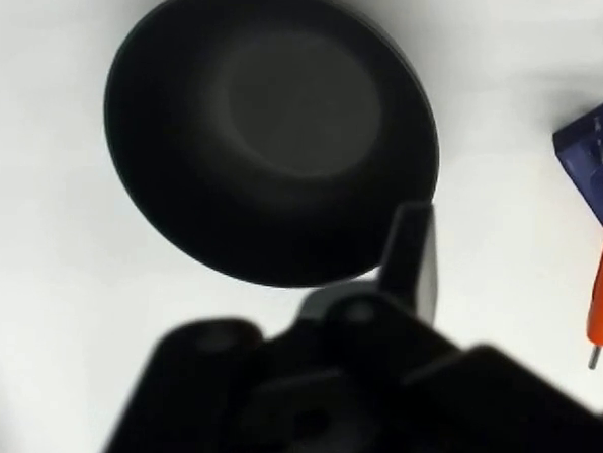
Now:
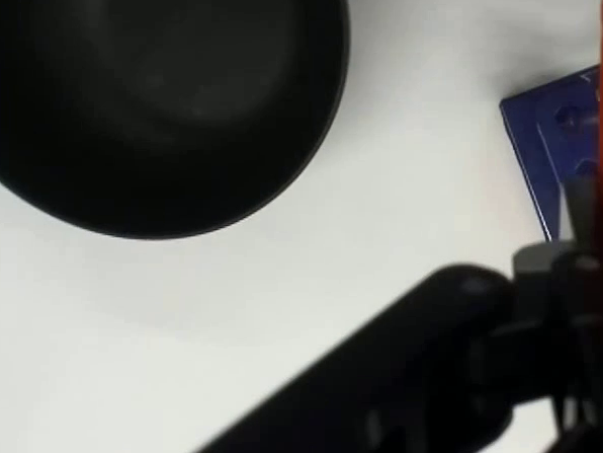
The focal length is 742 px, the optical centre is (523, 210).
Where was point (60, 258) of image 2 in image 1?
[243, 297]
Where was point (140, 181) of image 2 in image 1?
[296, 243]
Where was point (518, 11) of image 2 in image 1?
[550, 50]
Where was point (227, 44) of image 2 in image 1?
[329, 123]
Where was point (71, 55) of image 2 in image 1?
[218, 161]
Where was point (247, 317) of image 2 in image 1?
hidden
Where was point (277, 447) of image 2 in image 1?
on the gripper
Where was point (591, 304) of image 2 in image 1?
on the gripper
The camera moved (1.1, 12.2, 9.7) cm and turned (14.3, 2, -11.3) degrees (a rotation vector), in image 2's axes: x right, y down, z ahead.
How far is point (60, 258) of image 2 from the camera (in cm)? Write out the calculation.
Same point in image 1: (243, 297)
Lens distortion: small
Corrected for the turn = (243, 297) rotated by (-14.3, -2, 11.3) degrees = (165, 431)
Parallax in y = 431 - 258 = 173 px
Pixels from centre = 431 - 210 = 221 px
Depth = (focal length · move down - pixels from centre · move ahead) / parallax = (742 · 12.2 - 221 · 9.7) / 173 = (9052.4 - 2143.7) / 173 = 6908.7 / 173 = 39.9 cm
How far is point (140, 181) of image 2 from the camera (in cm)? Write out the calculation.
Same point in image 1: (296, 243)
Lens distortion: small
Corrected for the turn = (296, 243) rotated by (-14.3, -2, 11.3) degrees = (238, 384)
Parallax in y = 384 - 181 = 203 px
Pixels from centre = 384 - 210 = 174 px
Depth = (focal length · move down - pixels from centre · move ahead) / parallax = (742 · 12.2 - 174 · 9.7) / 203 = (9052.4 - 1687.8) / 203 = 7364.6 / 203 = 36.3 cm
